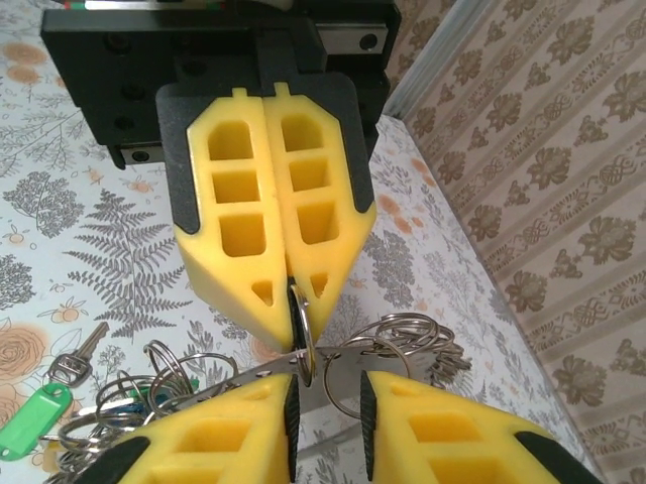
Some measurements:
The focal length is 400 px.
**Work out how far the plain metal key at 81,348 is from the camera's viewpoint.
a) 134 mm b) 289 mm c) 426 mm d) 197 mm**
b

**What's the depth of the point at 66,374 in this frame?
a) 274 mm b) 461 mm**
a

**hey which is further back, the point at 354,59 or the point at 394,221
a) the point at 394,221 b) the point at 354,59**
a

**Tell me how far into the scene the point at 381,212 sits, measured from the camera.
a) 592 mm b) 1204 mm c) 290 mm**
a

